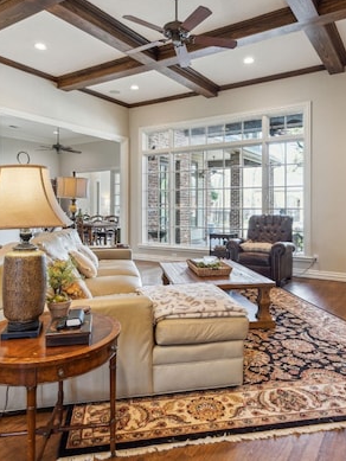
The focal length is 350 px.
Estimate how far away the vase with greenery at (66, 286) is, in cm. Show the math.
Edges: (60, 259), (60, 319)
Actual size ~ 34.2 cm
Size in pixels = 319 - 259 = 60 px
Distance from the camera = focal length * actual size / size in pixels = 350 * 34.2 / 60 = 199.5 cm
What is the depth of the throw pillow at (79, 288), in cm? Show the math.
Edges: (68, 291), (90, 291)
Actual size ~ 14.1 cm
Size in pixels = 90 - 68 = 22 px
Distance from the camera = focal length * actual size / size in pixels = 350 * 14.1 / 22 = 224.3 cm
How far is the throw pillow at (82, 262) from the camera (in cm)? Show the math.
Edges: (75, 249), (92, 278)
Actual size ~ 29.6 cm
Size in pixels = sqrt((92 - 75)**2 + (278 - 249)**2) = 34 px
Distance from the camera = focal length * actual size / size in pixels = 350 * 29.6 / 34 = 304.7 cm
